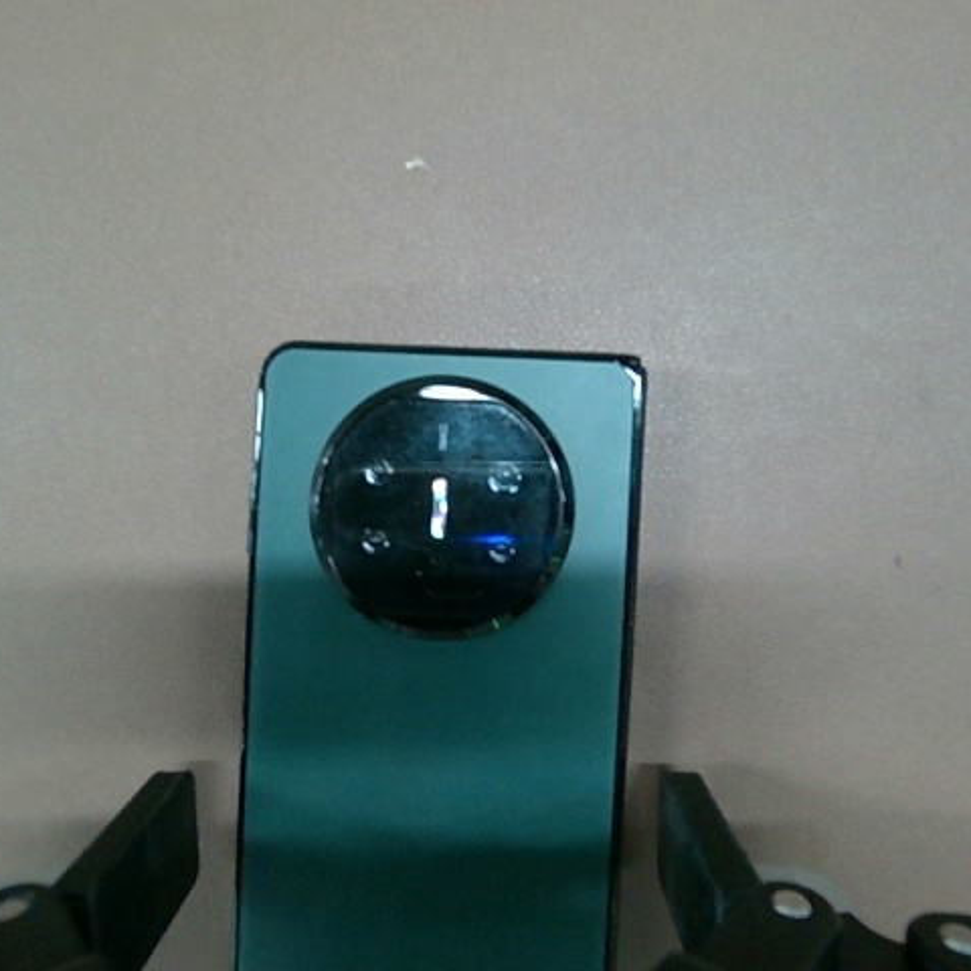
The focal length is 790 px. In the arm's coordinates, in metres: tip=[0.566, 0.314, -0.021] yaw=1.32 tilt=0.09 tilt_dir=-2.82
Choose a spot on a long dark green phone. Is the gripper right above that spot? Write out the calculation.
Long dark green phone: at (446, 494)
Going straight down, the gripper lands at: (428, 790)
Error right in the image ≈ 0.008 m
Error up in the image ≈ 0.063 m
Image right, in the arm's axes = (cos(yaw), sin(yaw)) = (cos(1.32), sin(1.32)) = (0.248, 0.969)
Image up, in the arm's axes = (-sin(yaw), cos(yaw)) = (-0.969, 0.248)
Move = error right · image right + error up · image up = 0.008 · (0.248, 0.969) + 0.063 · (-0.969, 0.248) = (-0.059, 0.023) m
Goal = tip + move = (0.566, 0.314) + (-0.059, 0.023) = (0.507, 0.337) m
Distance to move = √((-0.059)² + 0.023²) = 0.063 m
Lined up (within 0.02 m)? 0.063 ≥ 0.02, so no
